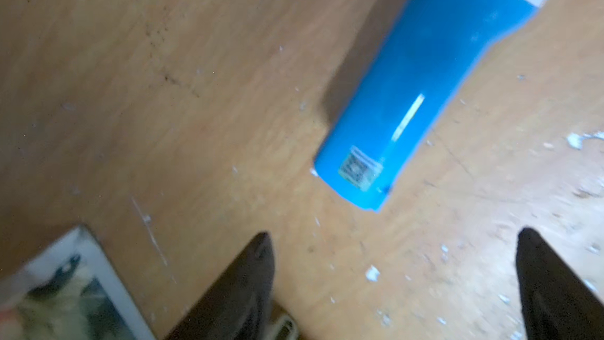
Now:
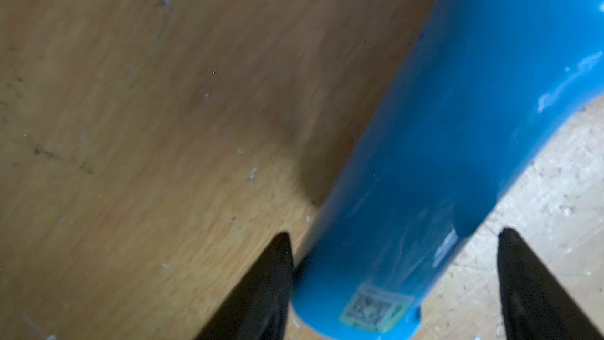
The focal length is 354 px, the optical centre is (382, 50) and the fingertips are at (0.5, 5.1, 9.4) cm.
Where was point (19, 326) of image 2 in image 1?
[127, 206]
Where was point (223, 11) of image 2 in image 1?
out of view
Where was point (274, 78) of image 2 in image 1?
[324, 41]
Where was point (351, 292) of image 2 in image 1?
[346, 152]
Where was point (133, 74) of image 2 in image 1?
[237, 31]
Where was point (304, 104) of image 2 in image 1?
[341, 60]
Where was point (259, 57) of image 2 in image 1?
[317, 26]
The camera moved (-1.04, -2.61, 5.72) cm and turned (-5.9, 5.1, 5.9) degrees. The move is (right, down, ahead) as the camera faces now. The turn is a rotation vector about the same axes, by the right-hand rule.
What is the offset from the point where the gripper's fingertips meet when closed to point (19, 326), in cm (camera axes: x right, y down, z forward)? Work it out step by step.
In image 1: (127, 206)
Lens distortion: small
Without the rotation = (127, 206) rotated by (5.9, -5.1, -5.9) degrees = (105, 200)
Disparity in y = 200 − 326 = -126 px
Pixels from centre = 200 − 50 = 150 px
Depth = (focal length × move down − pixels from centre × move ahead) / disparity = (354 × (-2.61) − 150 × 5.72) / (-126) = (-923.94 − 858) / (-126) = -1781.94 / (-126) = 14.1 cm
Right of the camera ≈ -14.5 cm
Down from the camera ≈ 10.3 cm
Offset = (right, down, depth) − fingertips = (-14.5, 10.3, 14.1) − (0.5, 5.1, 9.4) = (-15.0, 5.2, 4.7) cm
Would the fingertips close on that exact spot? no
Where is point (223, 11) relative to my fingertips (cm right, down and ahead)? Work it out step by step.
In image 1: out of view, so can't triangulate
Estimated depth ≈ 10.7 cm
Right of the camera = (x − centre x) × depth / focal length = (223 − 382) × 10.7 / 354 = -4.8 cm
Down from the camera = (y − centre y) × depth / focal length = (11 − 50) × 10.7 / 354 = -1.2 cm
Offset = (right, down, depth) − fingertips = (-4.8, -1.2, 10.7) − (0.5, 5.1, 9.4) = (-5.3, -6.3, 1.3) cm
Would the fingertips close on that exact spot? no
